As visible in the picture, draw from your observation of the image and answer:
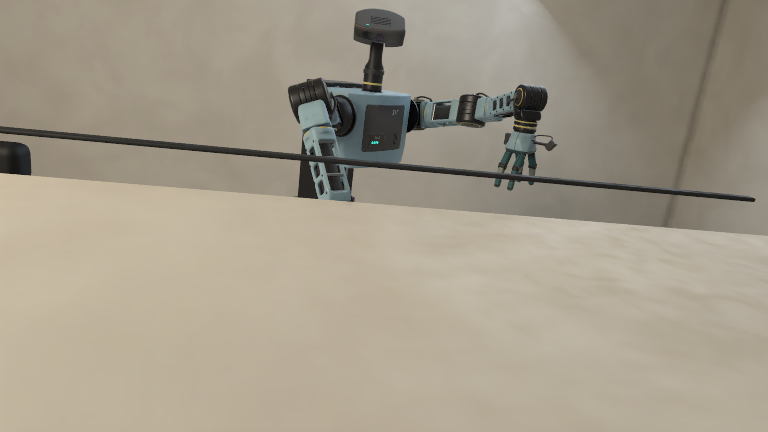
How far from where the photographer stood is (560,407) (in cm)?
24.1

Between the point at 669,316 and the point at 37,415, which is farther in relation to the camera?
the point at 669,316

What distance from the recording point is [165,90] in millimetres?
3012

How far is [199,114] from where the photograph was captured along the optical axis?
306.7 cm

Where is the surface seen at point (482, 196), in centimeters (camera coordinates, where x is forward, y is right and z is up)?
(339.7, 59.1, 11.7)

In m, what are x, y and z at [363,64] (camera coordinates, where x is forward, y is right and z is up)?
(3.097, -0.112, 0.828)

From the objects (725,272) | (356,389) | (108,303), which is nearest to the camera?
(356,389)

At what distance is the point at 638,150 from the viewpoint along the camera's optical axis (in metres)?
3.435

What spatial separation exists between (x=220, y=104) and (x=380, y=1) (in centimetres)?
102.1

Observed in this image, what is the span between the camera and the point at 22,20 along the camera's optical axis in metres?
2.837

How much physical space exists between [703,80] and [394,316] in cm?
369.1

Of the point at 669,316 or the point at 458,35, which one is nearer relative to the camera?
the point at 669,316

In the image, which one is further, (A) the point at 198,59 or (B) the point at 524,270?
(A) the point at 198,59

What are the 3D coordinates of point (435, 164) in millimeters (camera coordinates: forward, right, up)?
(3306, 301, 301)

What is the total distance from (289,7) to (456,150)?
1.206m

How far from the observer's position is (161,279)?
31.8 centimetres

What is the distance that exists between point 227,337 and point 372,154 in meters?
1.500

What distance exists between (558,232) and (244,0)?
2.813 meters

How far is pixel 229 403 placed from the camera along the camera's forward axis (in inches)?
8.55

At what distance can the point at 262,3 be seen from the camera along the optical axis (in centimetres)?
294.9

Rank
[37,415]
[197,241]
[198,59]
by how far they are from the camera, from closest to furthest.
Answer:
[37,415], [197,241], [198,59]

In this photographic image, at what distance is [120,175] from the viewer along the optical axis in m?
3.107

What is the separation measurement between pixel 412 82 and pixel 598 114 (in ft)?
3.709
